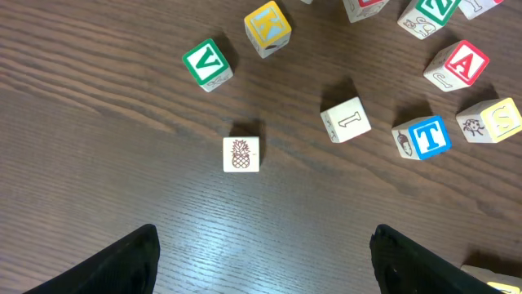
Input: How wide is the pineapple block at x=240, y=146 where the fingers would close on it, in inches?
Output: 1.2 in.
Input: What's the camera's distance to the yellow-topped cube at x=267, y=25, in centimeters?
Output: 21.9 cm.
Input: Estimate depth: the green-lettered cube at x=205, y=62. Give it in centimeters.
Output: 22.0 cm.
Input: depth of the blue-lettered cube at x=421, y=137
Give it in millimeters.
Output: 222 mm.
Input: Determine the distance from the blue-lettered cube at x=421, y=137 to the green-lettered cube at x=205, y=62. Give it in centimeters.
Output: 19.1 cm.
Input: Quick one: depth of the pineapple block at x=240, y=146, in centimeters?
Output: 22.2 cm.
